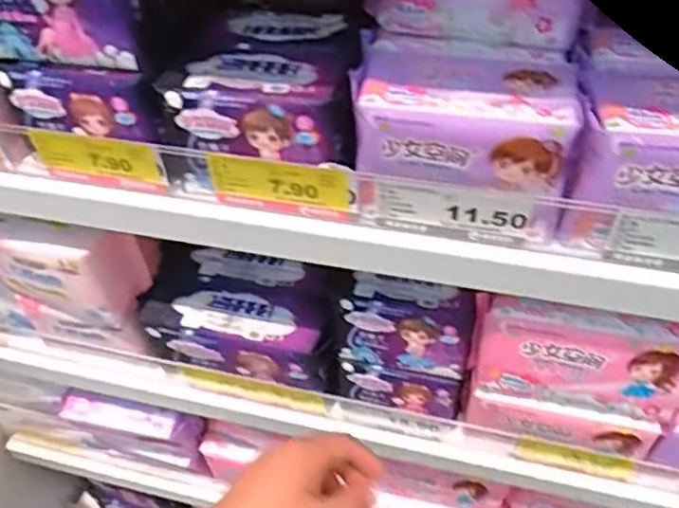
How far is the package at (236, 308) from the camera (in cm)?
56.3
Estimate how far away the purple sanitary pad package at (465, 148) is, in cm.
36.2
